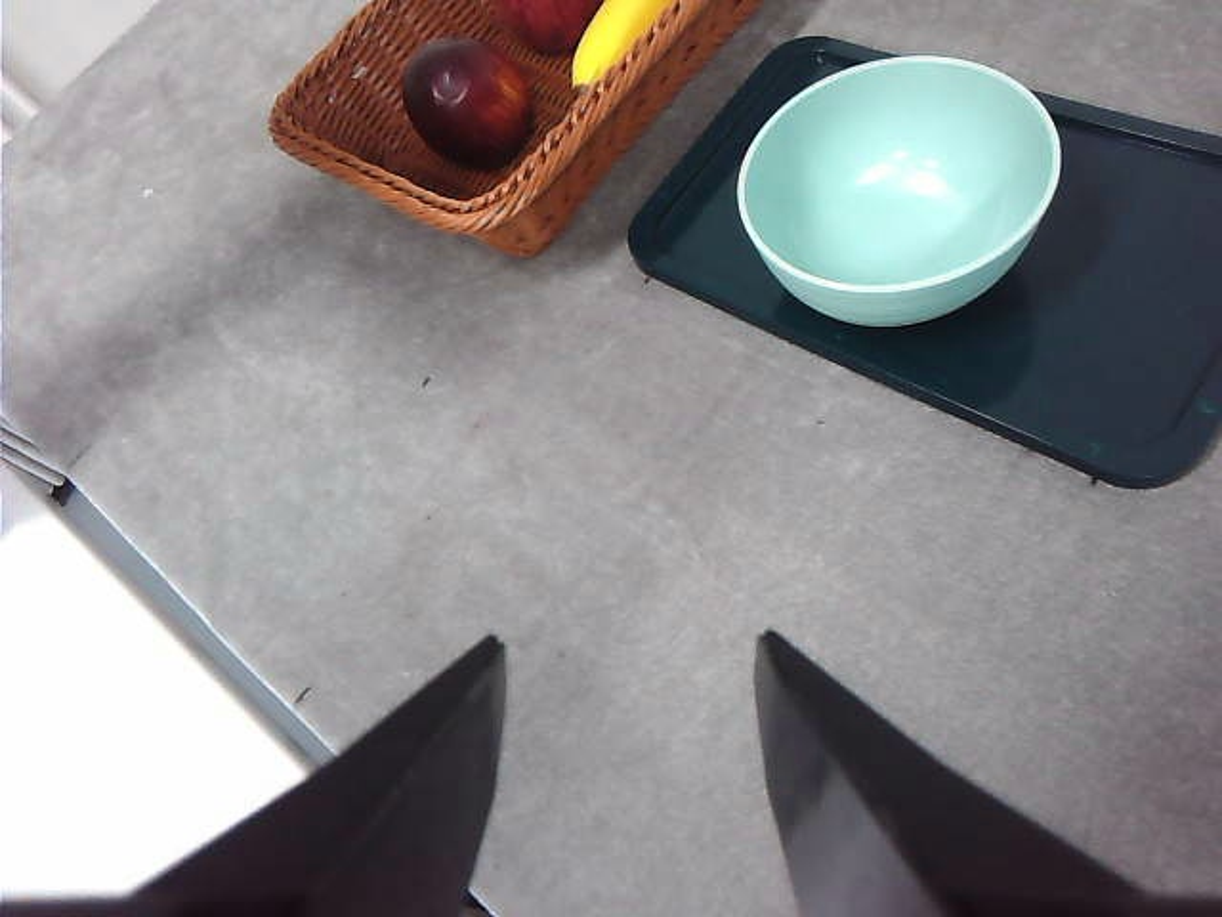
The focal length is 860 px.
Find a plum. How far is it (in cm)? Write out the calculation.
Pixel: (468, 100)
Opposite edges: (435, 151), (498, 53)
Apparent size = sqrt((498 - 435)^2 + (151 - 53)^2) = 117 px
True size: about 5.9 cm
Distance = focal length * true size / apparent size = 860 * 5.9 / 117 = 43.4 cm
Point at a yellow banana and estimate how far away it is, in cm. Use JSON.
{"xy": [621, 29], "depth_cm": 43.3}
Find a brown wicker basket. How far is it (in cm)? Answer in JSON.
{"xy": [384, 144], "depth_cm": 51.4}
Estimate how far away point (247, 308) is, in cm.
49.7
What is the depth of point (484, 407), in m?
0.416
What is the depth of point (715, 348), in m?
0.395
